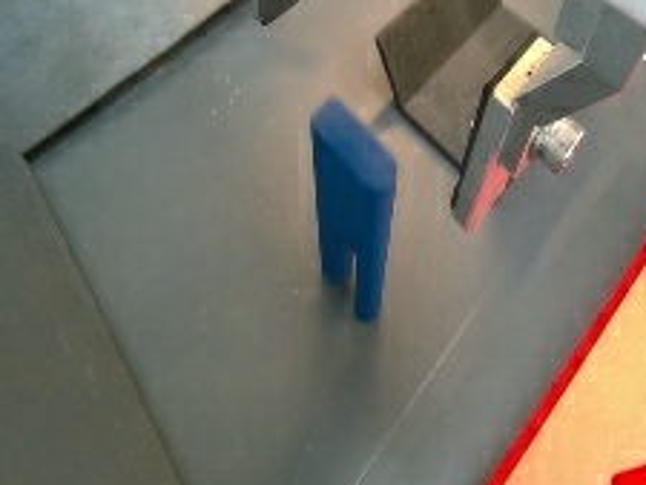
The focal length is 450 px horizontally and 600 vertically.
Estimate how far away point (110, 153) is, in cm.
30.1
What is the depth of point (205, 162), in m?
0.30
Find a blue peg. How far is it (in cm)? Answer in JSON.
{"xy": [354, 173], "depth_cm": 17.2}
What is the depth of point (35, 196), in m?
0.27
